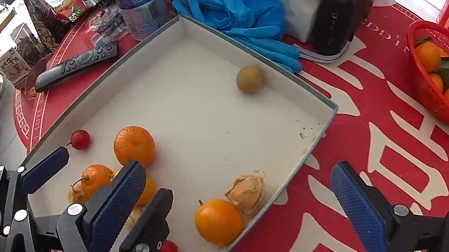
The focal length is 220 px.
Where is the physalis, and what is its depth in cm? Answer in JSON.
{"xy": [246, 192], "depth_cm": 15.3}
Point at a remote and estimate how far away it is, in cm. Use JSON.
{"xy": [79, 64], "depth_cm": 25.7}
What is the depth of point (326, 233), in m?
0.15
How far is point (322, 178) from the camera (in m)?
0.18
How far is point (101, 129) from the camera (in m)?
0.21
